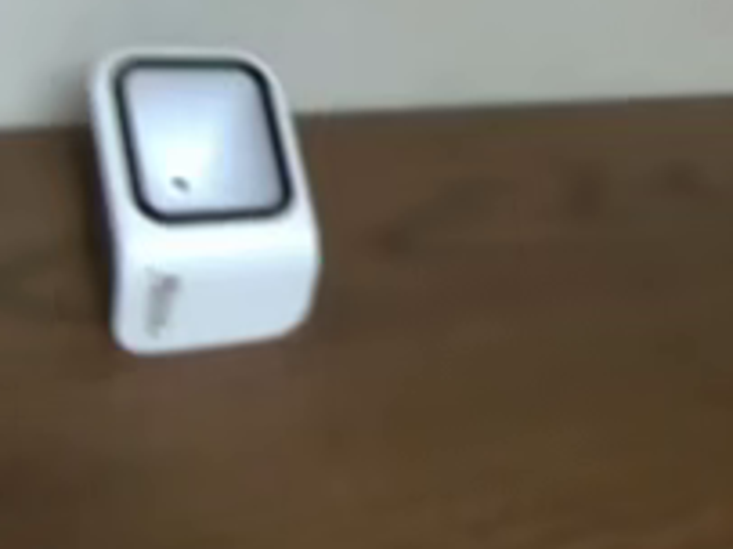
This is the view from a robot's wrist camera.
**Quick one: depth of the scanner at (207, 193) (cm)? A rough figure will do. Say it as you would aloud.**
fifty-five centimetres

**Quick one: depth of the spot at pixel (160, 117) (cm)? A rough figure will do. Say it as you would aloud.**
fifty-five centimetres

**Quick one: depth of the spot at pixel (673, 399) (cm)? A rough figure will do. Say it as you would aloud.**
sixty-three centimetres

**Quick one: depth of the spot at pixel (471, 74) (cm)? A rough figure will do. Say it as you would aloud.**
seventy-three centimetres

**Quick one: depth of the spot at pixel (139, 27) (cm)? A rough figure will do. Say it as you would aloud.**
sixty-two centimetres

**Quick one: depth of the spot at pixel (102, 283) (cm)? A rough figure will do. Say it as you would aloud.**
fifty-eight centimetres

**Give the depth of the spot at pixel (124, 323) relative to the camera. (Unit: cm) A rough figure will do. Say it as you would aloud.**
fifty-four centimetres

**how far between the spot at pixel (673, 399) and the scanner at (207, 193)
(Unit: cm) A rough figure will do. Say it as you would aloud.**
twenty-seven centimetres

